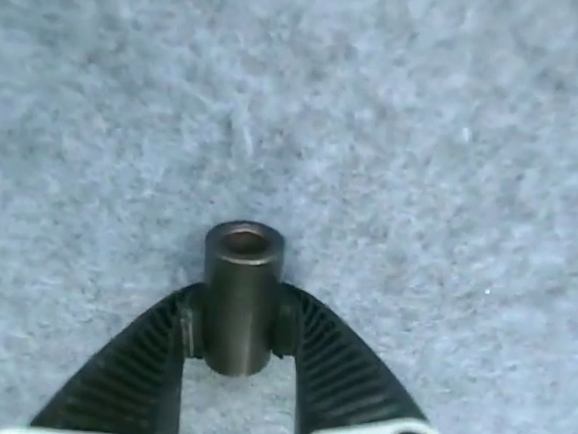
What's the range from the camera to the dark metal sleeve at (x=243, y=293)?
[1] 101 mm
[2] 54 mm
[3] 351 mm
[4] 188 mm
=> 1
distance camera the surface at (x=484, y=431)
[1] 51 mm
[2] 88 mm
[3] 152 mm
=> 3
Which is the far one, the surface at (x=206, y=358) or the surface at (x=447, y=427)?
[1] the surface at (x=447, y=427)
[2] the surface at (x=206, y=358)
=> 1
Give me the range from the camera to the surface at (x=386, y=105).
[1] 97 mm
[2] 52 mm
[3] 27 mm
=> 1
